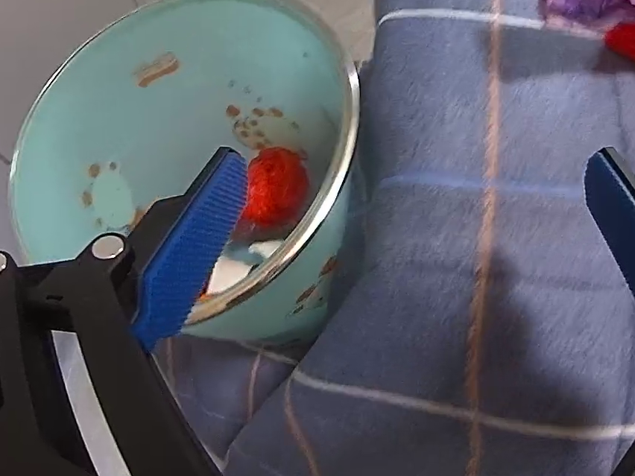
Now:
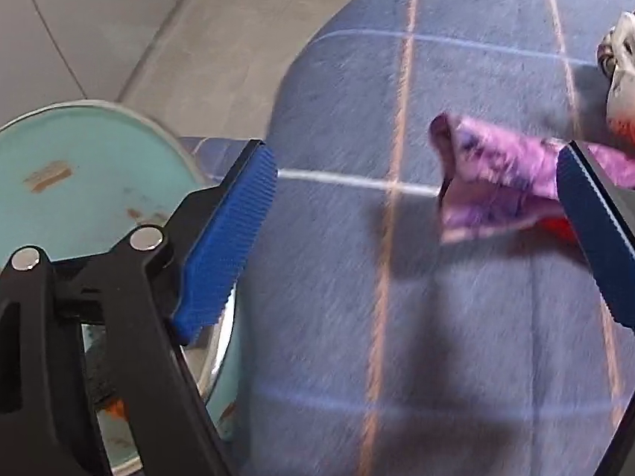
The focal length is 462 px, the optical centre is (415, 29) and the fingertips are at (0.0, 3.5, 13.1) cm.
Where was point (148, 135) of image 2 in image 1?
[270, 7]
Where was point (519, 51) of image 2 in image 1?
out of view
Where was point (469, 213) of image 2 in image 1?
[565, 3]
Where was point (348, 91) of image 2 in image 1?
out of view
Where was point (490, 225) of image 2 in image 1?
[580, 22]
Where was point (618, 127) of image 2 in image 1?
out of view
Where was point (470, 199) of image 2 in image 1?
out of view
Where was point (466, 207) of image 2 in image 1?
out of view
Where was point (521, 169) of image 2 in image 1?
out of view
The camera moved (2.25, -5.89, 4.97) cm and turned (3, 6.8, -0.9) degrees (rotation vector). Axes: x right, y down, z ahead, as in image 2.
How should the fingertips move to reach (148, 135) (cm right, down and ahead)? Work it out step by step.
Match in image 1: (270, 7)
Lens distortion: too large to triangulate
Depth by eye ≈ 21.8 cm
Right of the camera ≈ -14.7 cm
Down from the camera ≈ 5.9 cm
From the fingertips = (right, down, depth) − fingertips = (-14.7, 5.9, 21.8) − (0.0, 3.5, 13.1) = (-14.7, 2.4, 8.7) cm
Between the fingers? no
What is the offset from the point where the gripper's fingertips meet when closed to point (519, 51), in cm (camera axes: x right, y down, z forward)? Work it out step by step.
Match in image 1: out of view, so can't triangulate
Depth by eye ≈ 25.7 cm
Right of the camera = (x − centre x) × depth ÷ focal length = (519 − 415) × 25.7 ÷ 462 = 5.8 cm
Down from the camera = (y − centre y) × depth ÷ focal length = (51 − 29) × 25.7 ÷ 462 = 1.2 cm
From the fingertips = (right, down, depth) − fingertips = (5.8, 1.2, 25.7) − (0.0, 3.5, 13.1) = (5.8, -2.3, 12.6) cm
Between the fingers? no
